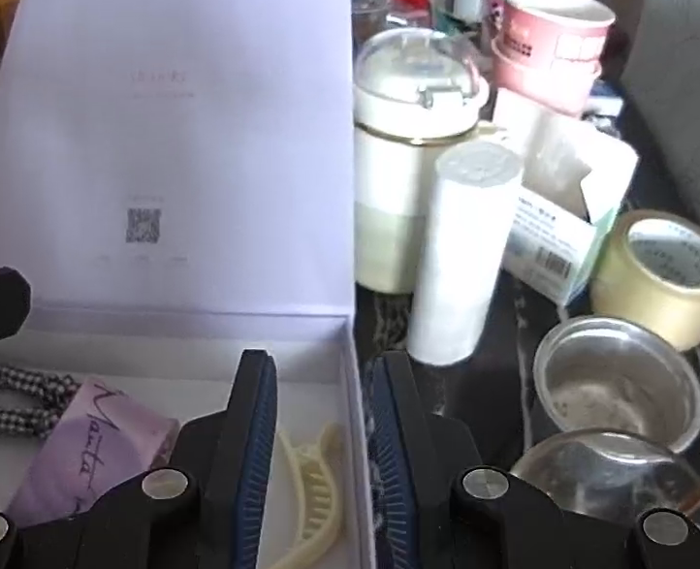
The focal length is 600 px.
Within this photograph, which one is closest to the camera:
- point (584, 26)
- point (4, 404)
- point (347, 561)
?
point (347, 561)

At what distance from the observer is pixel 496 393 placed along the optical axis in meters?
0.347

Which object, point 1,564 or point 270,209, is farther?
point 270,209

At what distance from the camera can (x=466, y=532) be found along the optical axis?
78 millimetres

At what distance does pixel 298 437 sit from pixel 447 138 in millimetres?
182

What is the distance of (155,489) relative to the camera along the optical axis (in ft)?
0.261

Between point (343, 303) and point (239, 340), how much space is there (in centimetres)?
5.9

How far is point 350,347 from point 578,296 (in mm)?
201

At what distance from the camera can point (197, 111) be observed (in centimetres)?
31.3

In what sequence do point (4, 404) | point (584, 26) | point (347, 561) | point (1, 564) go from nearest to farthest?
point (1, 564), point (347, 561), point (4, 404), point (584, 26)

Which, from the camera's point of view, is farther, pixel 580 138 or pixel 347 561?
pixel 580 138

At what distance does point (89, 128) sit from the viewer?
1.005 ft

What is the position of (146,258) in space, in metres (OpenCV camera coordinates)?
(-0.105, -0.012, 0.298)

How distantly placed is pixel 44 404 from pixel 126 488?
253 mm

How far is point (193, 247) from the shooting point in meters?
0.301

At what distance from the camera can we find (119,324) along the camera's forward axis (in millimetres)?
301

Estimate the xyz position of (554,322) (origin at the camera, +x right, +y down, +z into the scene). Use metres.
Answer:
(0.139, 0.028, 0.391)

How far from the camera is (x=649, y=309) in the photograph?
362 mm

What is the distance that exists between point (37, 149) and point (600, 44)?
379mm

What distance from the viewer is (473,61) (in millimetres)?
327

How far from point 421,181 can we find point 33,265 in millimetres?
220

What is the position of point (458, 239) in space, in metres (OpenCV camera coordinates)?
(0.055, -0.022, 0.299)
